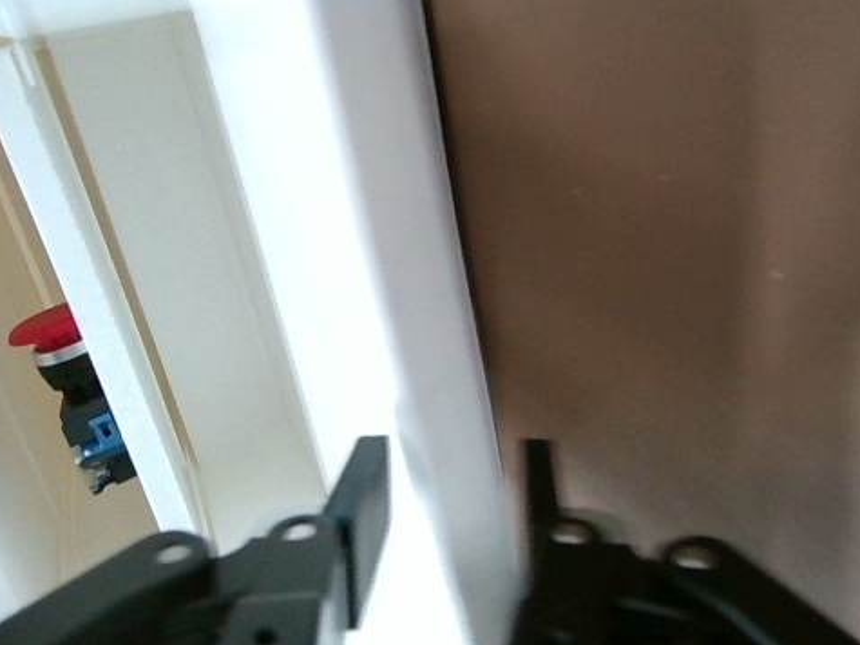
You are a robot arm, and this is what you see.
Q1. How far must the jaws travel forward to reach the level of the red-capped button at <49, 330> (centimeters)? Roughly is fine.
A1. 12 centimeters

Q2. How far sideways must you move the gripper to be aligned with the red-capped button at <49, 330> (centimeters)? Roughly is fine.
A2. 17 centimeters to the left

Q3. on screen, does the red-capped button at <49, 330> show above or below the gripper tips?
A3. above

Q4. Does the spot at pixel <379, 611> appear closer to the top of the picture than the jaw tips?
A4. no

